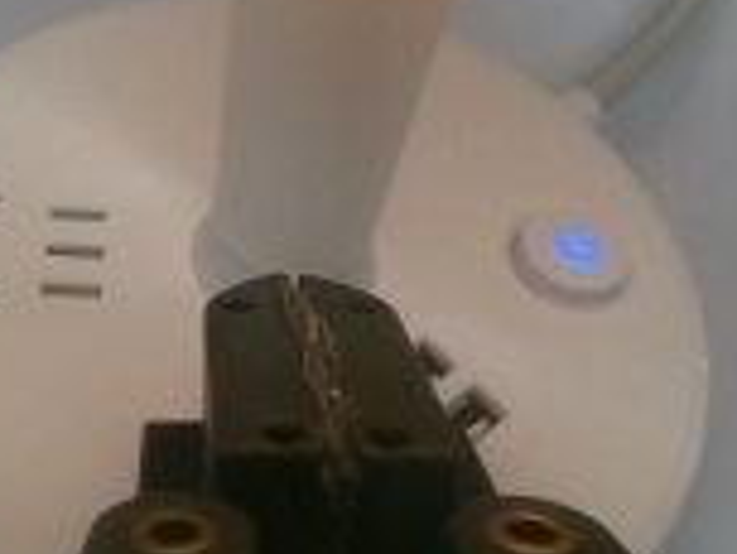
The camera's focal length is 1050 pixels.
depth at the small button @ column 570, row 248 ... 0.151 m
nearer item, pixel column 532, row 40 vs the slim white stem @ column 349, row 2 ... the slim white stem @ column 349, row 2
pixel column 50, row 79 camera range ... 0.154 m
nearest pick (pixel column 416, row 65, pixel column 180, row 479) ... pixel column 180, row 479
